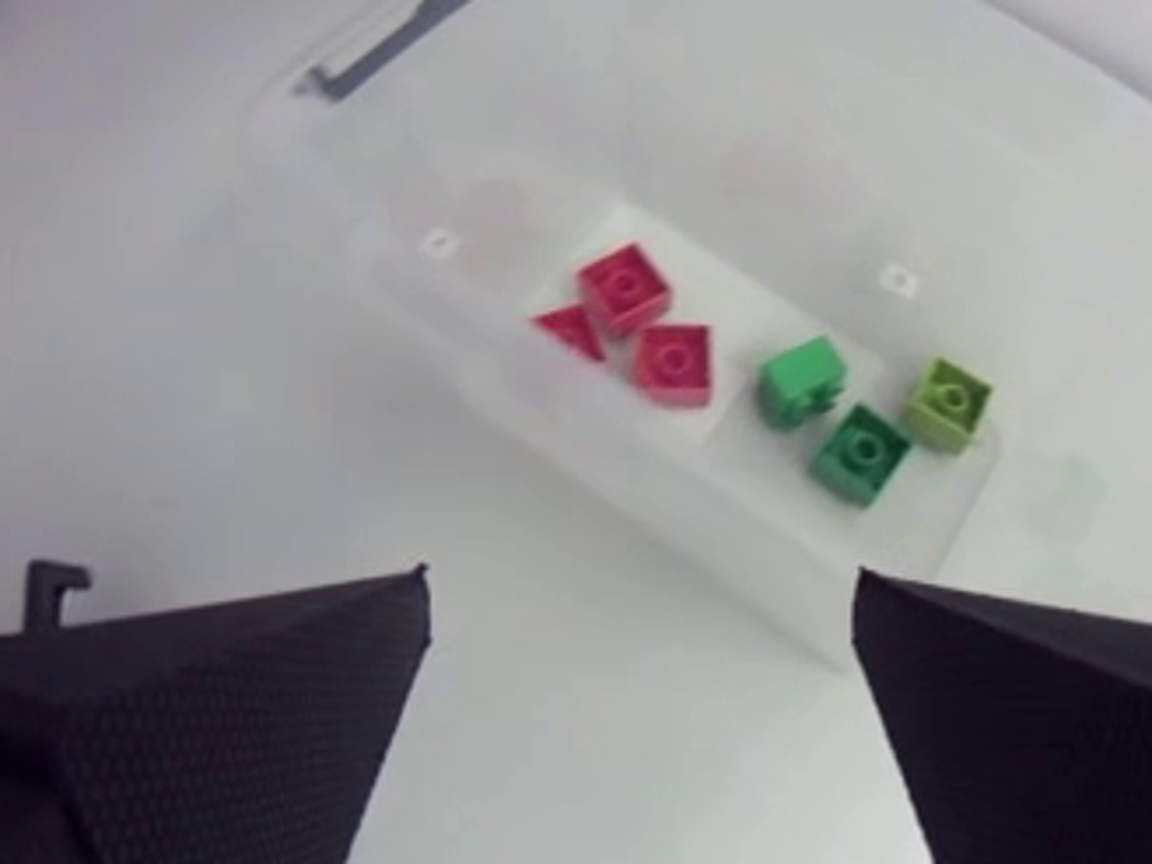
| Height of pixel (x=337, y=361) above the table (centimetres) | 0.0 |
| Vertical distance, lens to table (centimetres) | 32.3 |
